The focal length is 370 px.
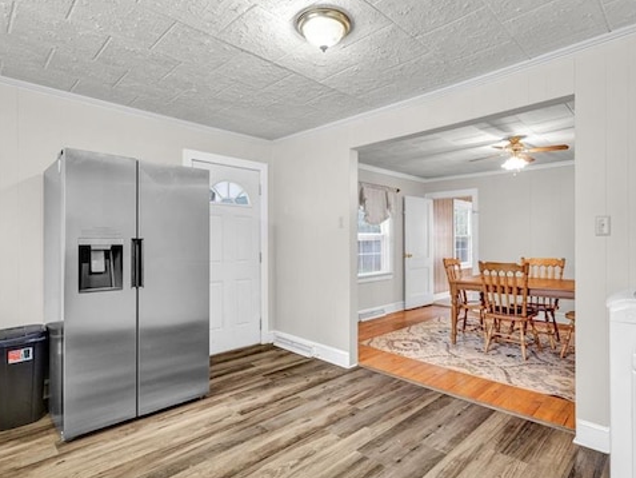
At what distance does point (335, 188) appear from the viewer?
12.5 ft

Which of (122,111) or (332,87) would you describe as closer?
(332,87)

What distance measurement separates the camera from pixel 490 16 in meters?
1.96

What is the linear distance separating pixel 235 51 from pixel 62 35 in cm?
100

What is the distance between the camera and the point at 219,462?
83.4 inches

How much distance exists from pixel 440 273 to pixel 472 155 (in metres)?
2.78

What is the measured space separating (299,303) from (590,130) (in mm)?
3118

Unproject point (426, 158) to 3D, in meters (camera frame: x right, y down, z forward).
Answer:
(1.62, -1.20, 5.36)

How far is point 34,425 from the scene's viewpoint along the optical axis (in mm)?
2626

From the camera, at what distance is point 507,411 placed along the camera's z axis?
2606 mm

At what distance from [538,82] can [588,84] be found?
305mm

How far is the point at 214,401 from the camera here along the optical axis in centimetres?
293

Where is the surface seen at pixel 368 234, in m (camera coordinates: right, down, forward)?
(0.86, -0.07, 6.03)

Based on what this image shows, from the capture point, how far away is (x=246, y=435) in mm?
2398

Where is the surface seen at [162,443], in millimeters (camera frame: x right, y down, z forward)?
(-971, 1287, 2338)

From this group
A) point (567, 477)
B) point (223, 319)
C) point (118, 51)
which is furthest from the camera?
point (223, 319)

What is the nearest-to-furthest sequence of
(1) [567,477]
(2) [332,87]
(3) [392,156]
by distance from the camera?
1. (1) [567,477]
2. (2) [332,87]
3. (3) [392,156]

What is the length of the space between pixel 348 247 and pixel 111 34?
8.11 ft

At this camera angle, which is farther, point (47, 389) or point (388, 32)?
point (47, 389)

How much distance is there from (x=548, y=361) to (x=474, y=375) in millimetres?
1019

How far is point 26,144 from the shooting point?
9.87 feet

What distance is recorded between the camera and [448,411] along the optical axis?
2.65 m

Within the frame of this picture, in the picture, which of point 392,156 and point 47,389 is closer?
point 47,389
